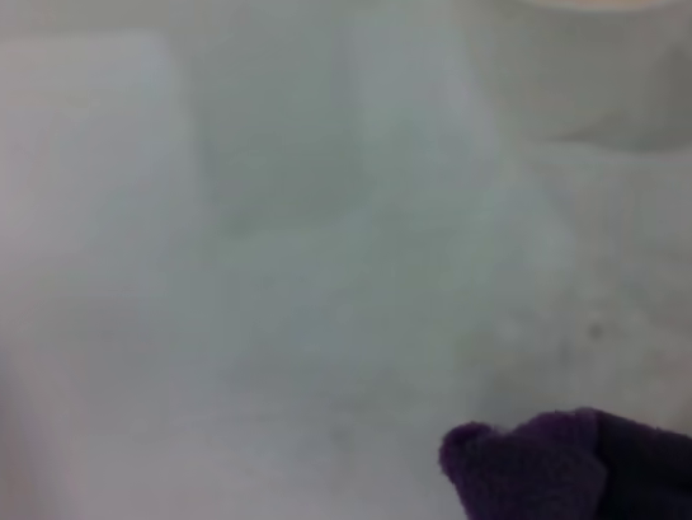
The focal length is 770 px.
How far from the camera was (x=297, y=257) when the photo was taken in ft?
0.709

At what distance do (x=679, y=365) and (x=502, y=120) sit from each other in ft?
0.267

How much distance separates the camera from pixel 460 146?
0.218 m

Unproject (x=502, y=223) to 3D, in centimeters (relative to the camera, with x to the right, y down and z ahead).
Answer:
(4.4, -1.0, 21.7)

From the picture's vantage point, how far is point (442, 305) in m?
0.214

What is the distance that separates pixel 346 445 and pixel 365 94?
98 millimetres

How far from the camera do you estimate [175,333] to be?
214mm

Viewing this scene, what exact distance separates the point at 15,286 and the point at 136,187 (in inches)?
1.72

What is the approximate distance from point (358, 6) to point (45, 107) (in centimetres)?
9.5

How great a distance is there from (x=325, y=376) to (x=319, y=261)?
3.2cm

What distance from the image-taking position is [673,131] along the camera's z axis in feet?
0.707

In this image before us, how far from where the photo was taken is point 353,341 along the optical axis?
21.3 cm

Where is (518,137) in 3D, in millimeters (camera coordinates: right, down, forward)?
(49, -35, 218)

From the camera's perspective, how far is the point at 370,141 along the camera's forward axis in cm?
21.8

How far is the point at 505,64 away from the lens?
0.714ft

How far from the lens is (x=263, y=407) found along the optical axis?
0.211m

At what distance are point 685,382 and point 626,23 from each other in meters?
0.098

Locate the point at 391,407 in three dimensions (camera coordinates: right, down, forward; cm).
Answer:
(1.2, 4.0, 21.0)
